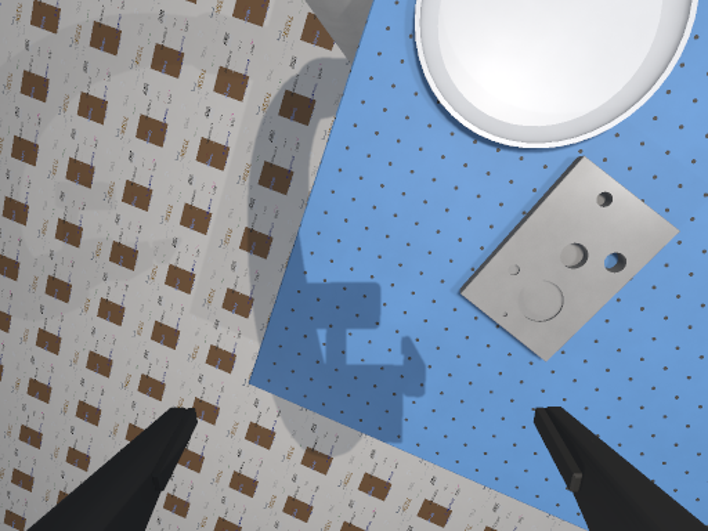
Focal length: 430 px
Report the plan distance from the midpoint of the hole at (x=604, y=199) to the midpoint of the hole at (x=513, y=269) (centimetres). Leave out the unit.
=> 10
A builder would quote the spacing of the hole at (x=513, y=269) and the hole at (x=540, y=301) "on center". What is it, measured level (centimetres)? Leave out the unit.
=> 4
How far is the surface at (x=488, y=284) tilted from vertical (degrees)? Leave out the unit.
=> 90
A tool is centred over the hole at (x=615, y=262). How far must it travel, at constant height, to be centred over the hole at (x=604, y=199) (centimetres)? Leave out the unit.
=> 6
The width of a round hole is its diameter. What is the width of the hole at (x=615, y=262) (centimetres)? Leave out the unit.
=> 2
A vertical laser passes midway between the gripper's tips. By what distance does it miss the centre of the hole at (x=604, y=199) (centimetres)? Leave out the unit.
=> 17
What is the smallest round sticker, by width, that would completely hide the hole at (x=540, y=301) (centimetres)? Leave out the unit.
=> 4
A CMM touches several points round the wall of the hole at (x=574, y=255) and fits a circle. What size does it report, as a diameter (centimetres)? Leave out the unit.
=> 2
